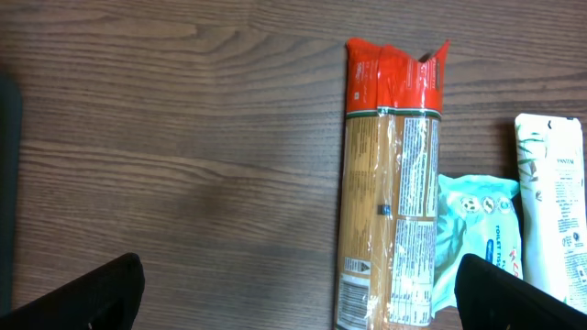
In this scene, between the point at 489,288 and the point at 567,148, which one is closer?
the point at 489,288

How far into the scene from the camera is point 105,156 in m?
0.271

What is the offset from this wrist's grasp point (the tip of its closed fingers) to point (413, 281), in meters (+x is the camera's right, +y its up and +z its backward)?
(0.091, -0.054, -0.130)

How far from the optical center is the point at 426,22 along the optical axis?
27.3 centimetres

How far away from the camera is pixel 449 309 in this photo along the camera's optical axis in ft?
0.287

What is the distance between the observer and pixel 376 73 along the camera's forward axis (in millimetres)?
238

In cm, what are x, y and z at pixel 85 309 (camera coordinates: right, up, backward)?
(-4.9, -3.3, -6.9)

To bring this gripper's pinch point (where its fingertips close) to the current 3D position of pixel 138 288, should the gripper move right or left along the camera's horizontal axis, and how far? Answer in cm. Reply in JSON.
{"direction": "left", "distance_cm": 4.8}

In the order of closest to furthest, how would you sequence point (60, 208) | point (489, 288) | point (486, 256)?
point (489, 288) → point (486, 256) → point (60, 208)

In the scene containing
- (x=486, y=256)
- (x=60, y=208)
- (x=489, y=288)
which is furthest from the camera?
(x=60, y=208)

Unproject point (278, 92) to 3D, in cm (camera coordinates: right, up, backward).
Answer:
(-1.4, 6.8, -27.2)

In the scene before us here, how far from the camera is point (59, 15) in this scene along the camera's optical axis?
0.273 metres

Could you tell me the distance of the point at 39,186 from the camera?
0.271 m

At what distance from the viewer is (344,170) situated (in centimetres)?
25.3

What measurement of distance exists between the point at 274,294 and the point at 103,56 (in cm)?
27.0

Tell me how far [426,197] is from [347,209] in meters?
0.061

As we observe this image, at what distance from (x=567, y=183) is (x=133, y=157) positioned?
0.374 meters

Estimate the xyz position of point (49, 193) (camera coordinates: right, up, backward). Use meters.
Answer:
(-0.225, -0.025, -0.271)

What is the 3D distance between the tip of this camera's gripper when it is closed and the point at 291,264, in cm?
18.4

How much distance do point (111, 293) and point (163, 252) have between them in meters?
0.210

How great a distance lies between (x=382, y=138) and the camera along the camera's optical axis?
0.230 metres

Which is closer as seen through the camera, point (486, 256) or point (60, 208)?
point (486, 256)

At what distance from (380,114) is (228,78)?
139 millimetres

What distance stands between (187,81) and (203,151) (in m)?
0.066

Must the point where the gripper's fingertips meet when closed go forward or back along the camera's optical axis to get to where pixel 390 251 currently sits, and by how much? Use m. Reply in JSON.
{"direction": "forward", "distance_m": 0.132}

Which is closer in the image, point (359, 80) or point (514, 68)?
point (359, 80)

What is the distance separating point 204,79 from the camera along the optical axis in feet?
0.893
